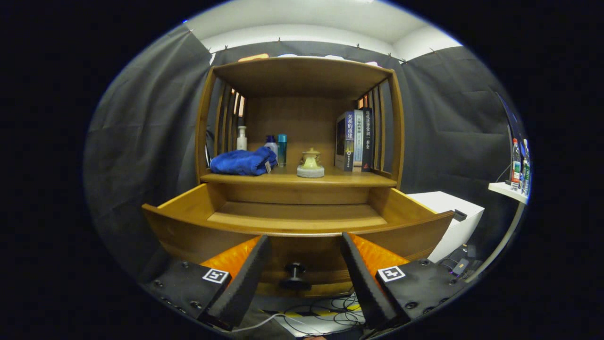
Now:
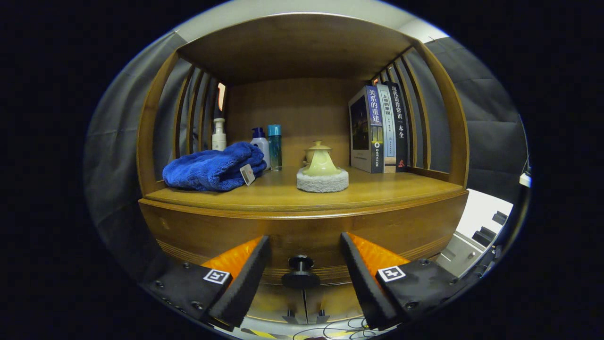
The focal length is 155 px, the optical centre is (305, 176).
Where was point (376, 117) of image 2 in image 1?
[350, 134]
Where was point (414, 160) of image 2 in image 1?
[375, 164]
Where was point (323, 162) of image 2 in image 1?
[311, 162]
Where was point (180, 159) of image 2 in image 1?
[222, 155]
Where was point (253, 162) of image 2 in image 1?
[270, 160]
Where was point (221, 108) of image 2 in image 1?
[241, 115]
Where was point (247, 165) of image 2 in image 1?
[267, 161]
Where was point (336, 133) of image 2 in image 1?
[325, 141]
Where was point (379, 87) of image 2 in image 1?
[356, 112]
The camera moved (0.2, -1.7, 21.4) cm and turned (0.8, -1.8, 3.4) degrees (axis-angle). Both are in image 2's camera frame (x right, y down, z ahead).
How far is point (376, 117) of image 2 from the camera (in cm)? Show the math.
Match in image 1: (350, 134)
Lens distortion: too large to triangulate
Depth by eye ≈ 31.5 cm
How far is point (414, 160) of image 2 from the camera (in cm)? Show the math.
Match in image 1: (375, 164)
Lens distortion: too large to triangulate
Depth by eye ≈ 31.3 cm
